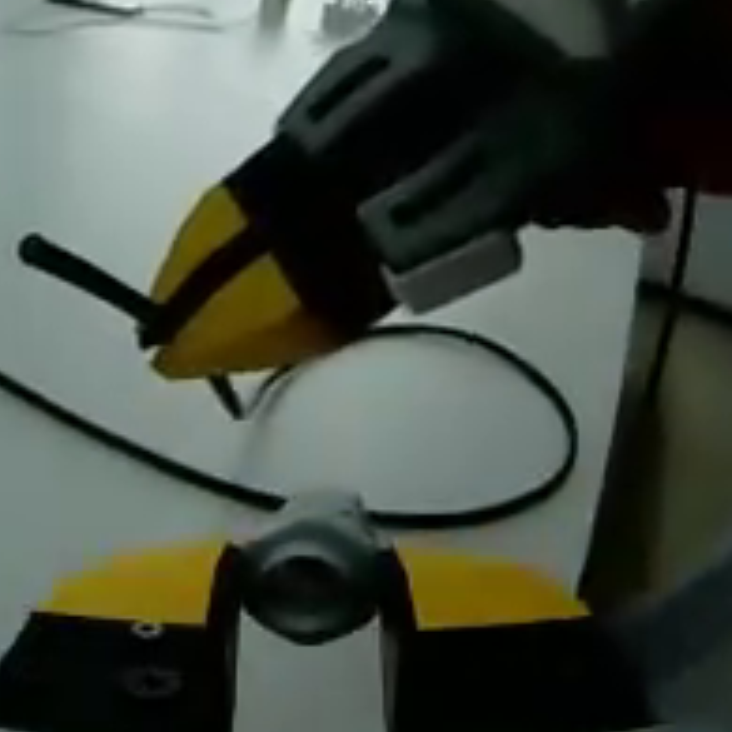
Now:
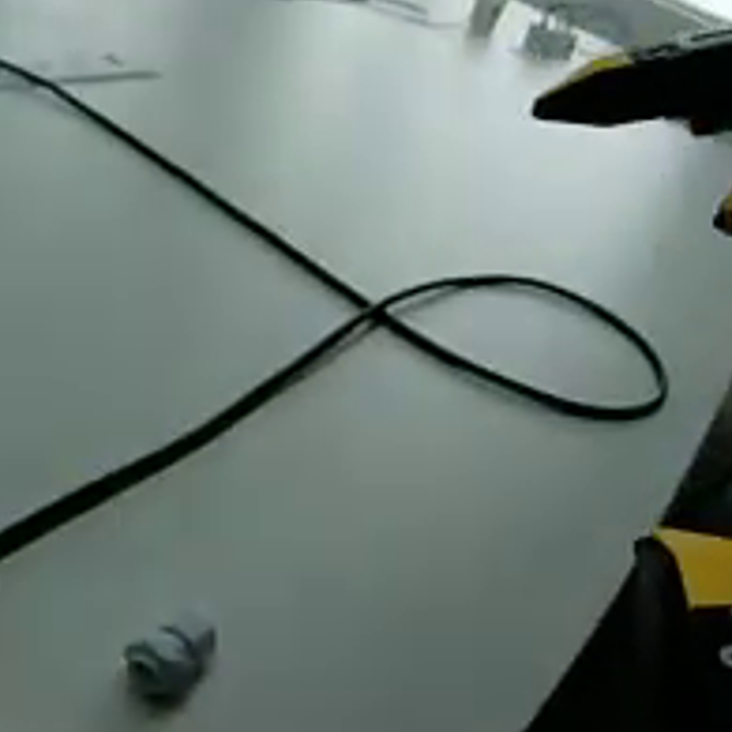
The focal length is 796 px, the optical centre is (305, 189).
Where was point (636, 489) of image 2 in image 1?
hidden
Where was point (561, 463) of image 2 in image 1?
hidden
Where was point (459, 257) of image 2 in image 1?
hidden
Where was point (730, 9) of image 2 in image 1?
out of view
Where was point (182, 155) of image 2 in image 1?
out of view
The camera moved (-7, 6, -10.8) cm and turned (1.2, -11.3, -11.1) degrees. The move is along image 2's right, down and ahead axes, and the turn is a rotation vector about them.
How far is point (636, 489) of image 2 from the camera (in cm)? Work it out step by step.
In image 1: hidden, so can't triangulate
Estimated depth ~ 39.4 cm
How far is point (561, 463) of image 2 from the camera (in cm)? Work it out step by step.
In image 1: hidden, so can't triangulate
Estimated depth ~ 40.0 cm
